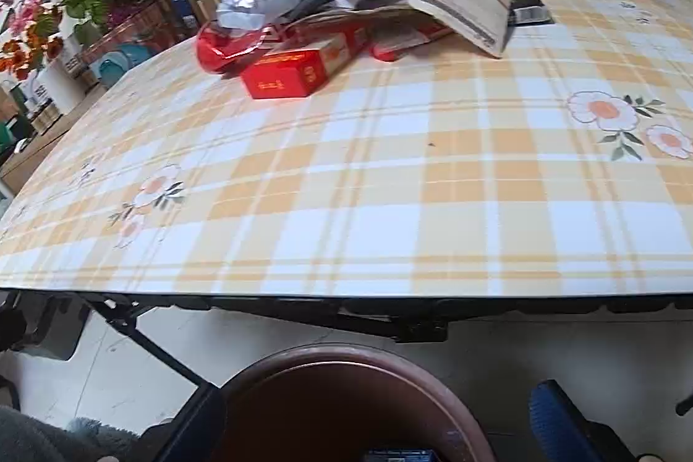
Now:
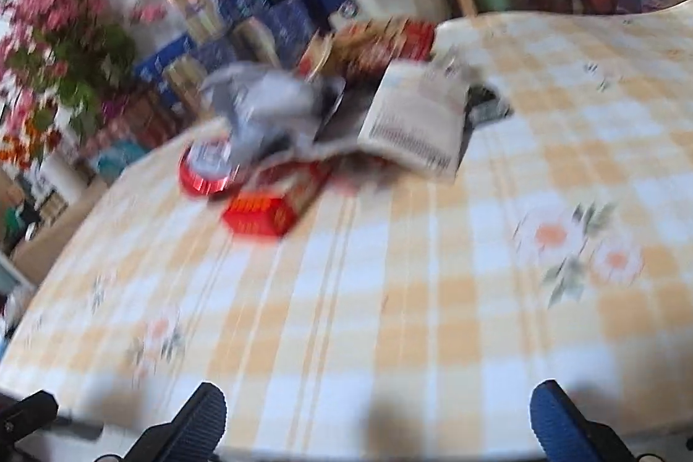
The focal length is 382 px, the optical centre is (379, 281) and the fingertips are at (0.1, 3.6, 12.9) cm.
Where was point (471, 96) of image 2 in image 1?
[516, 0]
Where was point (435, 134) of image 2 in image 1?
[484, 15]
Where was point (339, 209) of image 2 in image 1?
[375, 71]
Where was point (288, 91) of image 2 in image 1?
out of view
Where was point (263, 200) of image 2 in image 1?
[295, 53]
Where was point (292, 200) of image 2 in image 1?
[325, 60]
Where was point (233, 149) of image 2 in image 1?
[268, 3]
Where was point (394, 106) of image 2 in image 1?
out of view
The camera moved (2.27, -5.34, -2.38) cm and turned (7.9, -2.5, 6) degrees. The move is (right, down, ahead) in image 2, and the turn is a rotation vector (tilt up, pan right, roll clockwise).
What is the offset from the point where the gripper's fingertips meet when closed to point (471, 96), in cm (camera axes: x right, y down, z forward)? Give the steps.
In image 1: (516, 0)
Lens distortion: too large to triangulate
Depth by eye ≈ 27.8 cm
Right of the camera ≈ 7.5 cm
Down from the camera ≈ -15.0 cm
From the fingertips = (right, down, depth) - fingertips = (7.5, -15.0, 27.8) - (0.1, 3.6, 12.9) = (7.4, -18.6, 14.9) cm
Would the fingertips close on that exact spot? no
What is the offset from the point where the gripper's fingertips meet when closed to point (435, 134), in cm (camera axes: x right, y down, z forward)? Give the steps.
In image 1: (484, 15)
Lens distortion: too large to triangulate
Depth by eye ≈ 24.8 cm
Right of the camera ≈ 3.9 cm
Down from the camera ≈ -10.1 cm
From the fingertips = (right, down, depth) - fingertips = (3.9, -10.1, 24.8) - (0.1, 3.6, 12.9) = (3.8, -13.7, 11.9) cm
Would the fingertips close on that exact spot? no
